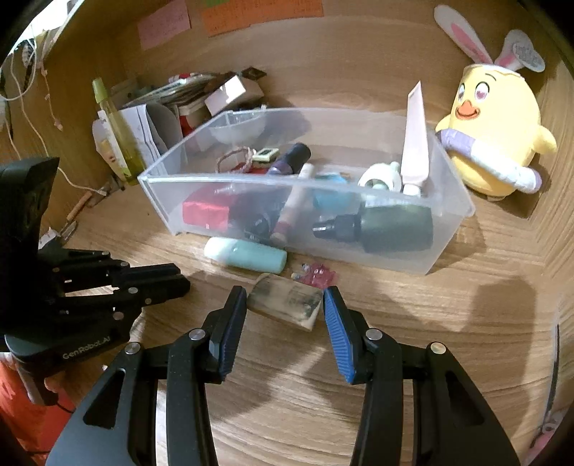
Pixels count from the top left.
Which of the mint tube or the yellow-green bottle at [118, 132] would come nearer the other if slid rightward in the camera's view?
the yellow-green bottle
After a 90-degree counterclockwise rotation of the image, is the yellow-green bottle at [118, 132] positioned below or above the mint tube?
below
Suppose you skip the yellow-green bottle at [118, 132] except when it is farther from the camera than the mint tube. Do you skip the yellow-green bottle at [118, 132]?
no
